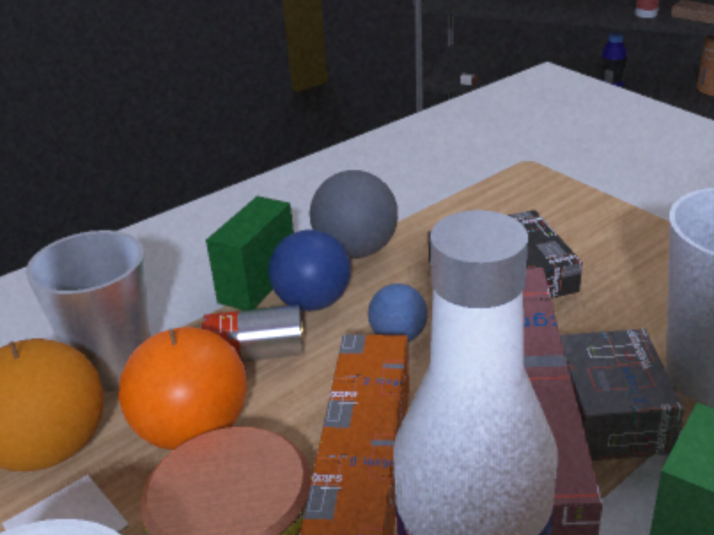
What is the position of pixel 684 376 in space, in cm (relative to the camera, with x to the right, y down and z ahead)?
(19.9, 6.6, 52.1)

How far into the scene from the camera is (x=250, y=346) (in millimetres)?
566

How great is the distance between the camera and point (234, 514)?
0.44 meters

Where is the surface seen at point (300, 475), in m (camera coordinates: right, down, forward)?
(-0.028, 0.106, 0.455)

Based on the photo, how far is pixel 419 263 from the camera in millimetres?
666

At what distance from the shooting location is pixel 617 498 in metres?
0.47

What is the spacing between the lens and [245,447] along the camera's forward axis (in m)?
0.47

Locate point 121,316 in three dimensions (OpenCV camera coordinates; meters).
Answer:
(-0.139, 0.029, 0.538)

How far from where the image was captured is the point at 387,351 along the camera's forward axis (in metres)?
0.52

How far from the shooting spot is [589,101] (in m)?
0.89

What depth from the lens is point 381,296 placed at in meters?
0.57

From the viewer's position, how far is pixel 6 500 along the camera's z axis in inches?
19.82
